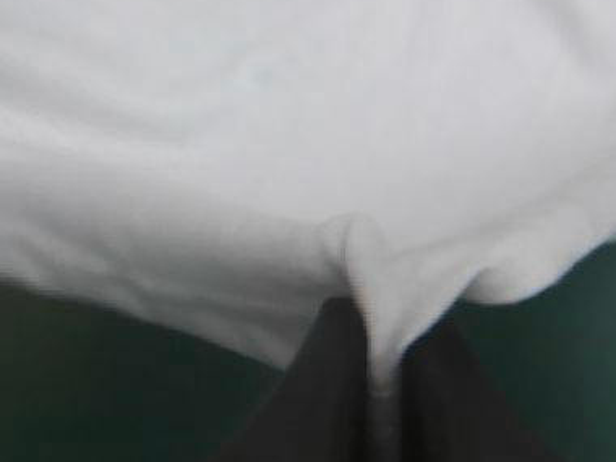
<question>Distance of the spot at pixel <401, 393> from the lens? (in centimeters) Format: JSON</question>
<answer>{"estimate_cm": 10.3}</answer>
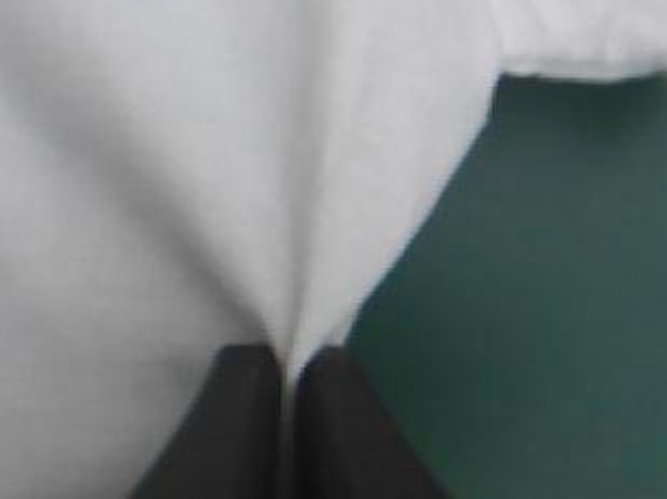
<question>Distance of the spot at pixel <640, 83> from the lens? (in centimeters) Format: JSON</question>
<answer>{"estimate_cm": 22.4}</answer>
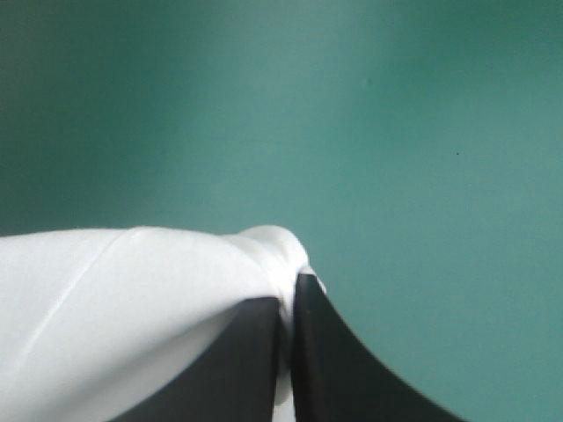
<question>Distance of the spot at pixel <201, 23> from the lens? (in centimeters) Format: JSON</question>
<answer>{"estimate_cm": 26.1}</answer>
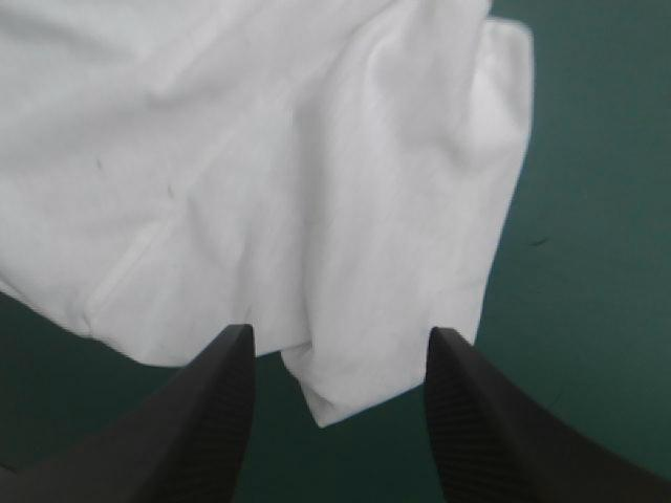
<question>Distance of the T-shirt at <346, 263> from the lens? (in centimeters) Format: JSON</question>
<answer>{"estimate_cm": 21.5}</answer>
